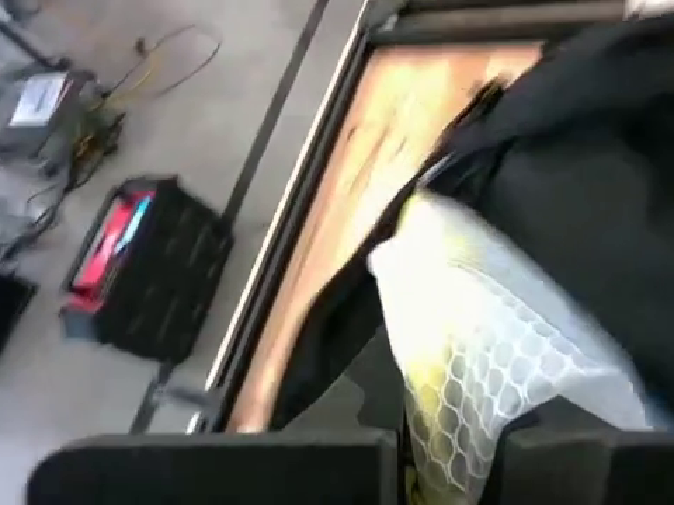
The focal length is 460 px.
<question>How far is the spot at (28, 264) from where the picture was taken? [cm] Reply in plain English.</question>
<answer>Relative to the camera, the spot at (28, 264) sits at a depth of 215.5 cm.</answer>
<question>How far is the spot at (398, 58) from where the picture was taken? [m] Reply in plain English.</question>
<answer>The z-distance from the camera to the spot at (398, 58) is 0.545 m.</answer>
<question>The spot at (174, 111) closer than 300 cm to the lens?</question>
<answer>Yep.</answer>
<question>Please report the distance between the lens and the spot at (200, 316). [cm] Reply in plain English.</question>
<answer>The camera is separated from the spot at (200, 316) by 158.8 cm.</answer>
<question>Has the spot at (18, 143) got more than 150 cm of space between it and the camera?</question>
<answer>Yep.</answer>
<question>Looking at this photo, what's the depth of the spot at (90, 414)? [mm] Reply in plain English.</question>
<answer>The range from the camera to the spot at (90, 414) is 1628 mm.</answer>
